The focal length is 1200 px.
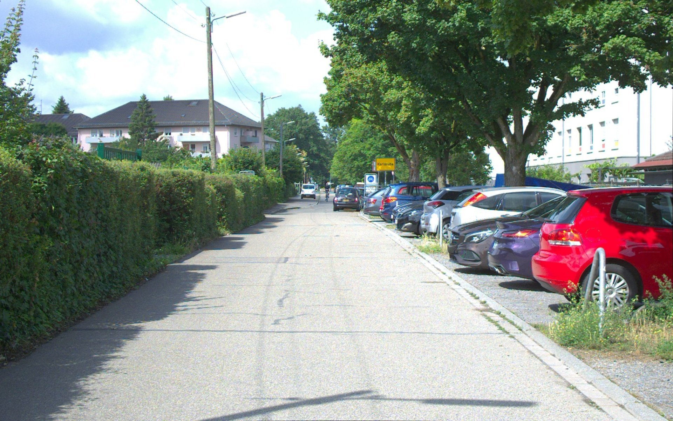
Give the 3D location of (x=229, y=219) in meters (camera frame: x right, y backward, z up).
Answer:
(-3.05, -35.08, -0.39)

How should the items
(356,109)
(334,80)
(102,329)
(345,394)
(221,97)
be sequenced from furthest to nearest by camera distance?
1. (334,80)
2. (356,109)
3. (221,97)
4. (102,329)
5. (345,394)

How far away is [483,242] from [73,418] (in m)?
10.0

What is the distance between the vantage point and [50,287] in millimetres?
11877

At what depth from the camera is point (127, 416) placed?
307 inches

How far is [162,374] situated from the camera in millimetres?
9551

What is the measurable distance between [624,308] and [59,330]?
19.6 feet

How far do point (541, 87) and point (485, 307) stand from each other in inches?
458

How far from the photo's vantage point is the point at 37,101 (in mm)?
14515

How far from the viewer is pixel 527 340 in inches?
467

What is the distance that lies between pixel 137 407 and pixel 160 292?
8.32 meters

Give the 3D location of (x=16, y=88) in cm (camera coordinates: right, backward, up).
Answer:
(-375, -1418, 138)

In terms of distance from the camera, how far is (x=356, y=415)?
7.91m

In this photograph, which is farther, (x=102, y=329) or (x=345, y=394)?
(x=102, y=329)

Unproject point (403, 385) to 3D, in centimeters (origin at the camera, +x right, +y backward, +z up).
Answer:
(53, -917, -136)

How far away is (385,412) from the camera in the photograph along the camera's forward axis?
26.4 feet

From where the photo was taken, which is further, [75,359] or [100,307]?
[100,307]

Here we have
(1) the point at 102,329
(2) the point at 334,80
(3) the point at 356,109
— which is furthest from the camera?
(2) the point at 334,80

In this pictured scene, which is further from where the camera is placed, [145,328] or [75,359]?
[145,328]

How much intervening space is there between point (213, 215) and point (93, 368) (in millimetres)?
18463

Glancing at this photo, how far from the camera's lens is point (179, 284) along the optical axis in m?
17.7

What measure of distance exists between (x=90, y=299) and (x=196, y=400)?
5.45 metres

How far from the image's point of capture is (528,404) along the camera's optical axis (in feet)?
27.6
